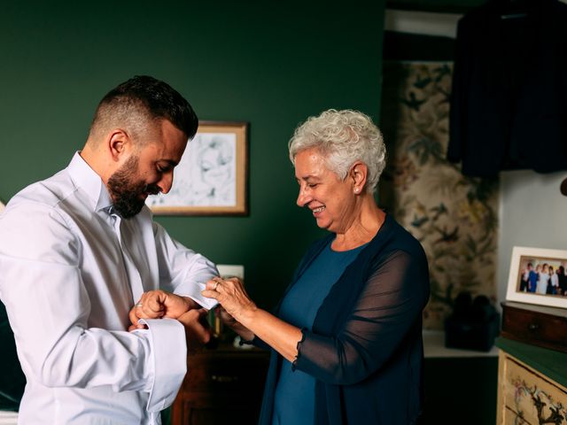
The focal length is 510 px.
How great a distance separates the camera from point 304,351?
1.43 metres

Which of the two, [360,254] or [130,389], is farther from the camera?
[360,254]

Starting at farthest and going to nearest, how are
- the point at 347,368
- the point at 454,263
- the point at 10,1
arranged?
the point at 454,263 → the point at 10,1 → the point at 347,368

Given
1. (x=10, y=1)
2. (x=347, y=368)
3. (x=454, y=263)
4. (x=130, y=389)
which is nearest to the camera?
(x=130, y=389)

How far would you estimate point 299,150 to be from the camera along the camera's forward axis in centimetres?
174

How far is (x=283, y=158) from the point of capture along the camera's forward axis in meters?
2.97

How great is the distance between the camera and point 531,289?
2.23 metres

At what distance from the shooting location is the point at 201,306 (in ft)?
5.08

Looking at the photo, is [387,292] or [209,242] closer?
[387,292]

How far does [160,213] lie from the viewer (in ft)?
9.50

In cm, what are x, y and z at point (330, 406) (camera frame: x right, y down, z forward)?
(14, 58, 150)

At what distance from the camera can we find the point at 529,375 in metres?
2.00

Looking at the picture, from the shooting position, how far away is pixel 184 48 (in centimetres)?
291

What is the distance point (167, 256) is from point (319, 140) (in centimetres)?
66

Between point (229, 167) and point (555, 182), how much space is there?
6.01 ft

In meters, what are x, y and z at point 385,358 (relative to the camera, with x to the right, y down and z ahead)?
(0.29, 0.42, 1.45)

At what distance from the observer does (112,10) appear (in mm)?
2855

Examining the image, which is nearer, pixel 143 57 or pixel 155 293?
pixel 155 293

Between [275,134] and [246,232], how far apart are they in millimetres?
601

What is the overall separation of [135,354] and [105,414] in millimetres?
227

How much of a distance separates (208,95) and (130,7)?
0.65m

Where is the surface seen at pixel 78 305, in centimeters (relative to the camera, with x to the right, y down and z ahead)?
(-45, 21, 112)

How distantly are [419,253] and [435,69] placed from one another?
2442 millimetres
